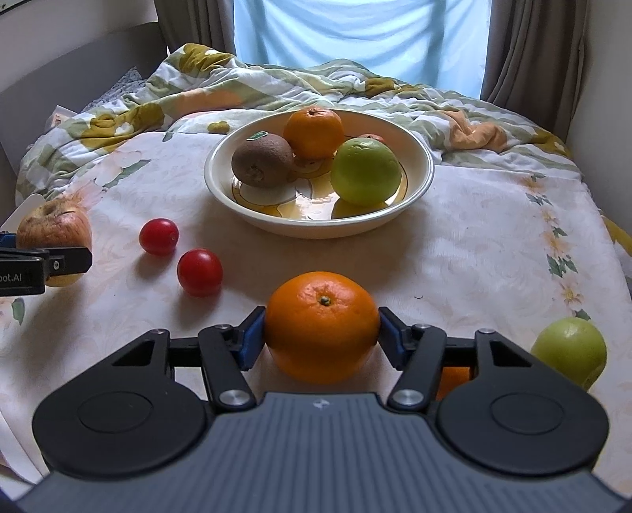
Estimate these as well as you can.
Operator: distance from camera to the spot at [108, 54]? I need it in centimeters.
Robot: 91.6
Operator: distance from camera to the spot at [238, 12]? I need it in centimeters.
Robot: 116.6
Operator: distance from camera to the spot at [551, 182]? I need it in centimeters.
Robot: 26.6
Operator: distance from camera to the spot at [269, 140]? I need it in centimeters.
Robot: 23.0
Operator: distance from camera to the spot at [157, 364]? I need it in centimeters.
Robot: 6.7
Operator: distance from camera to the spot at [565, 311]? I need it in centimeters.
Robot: 16.0
